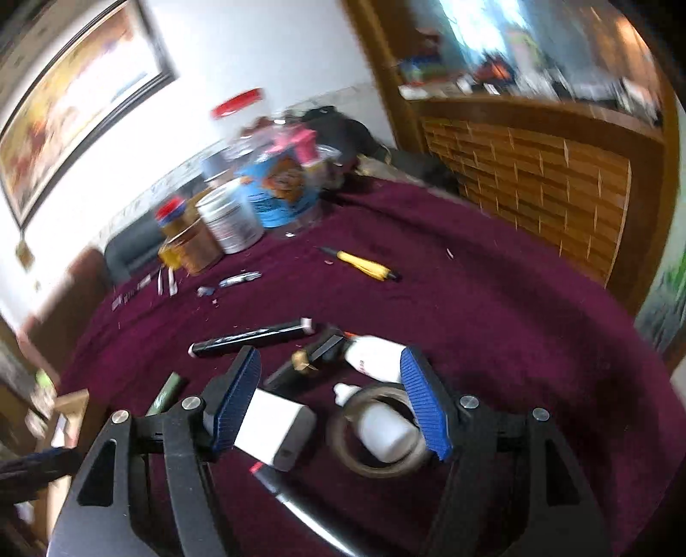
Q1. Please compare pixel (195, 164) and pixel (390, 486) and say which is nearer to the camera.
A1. Pixel (390, 486)

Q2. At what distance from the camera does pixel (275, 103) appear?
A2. 1.311 meters

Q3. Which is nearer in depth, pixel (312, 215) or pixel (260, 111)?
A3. Pixel (260, 111)

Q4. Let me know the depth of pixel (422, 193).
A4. 0.317 meters

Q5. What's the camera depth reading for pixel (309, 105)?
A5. 1.362 meters

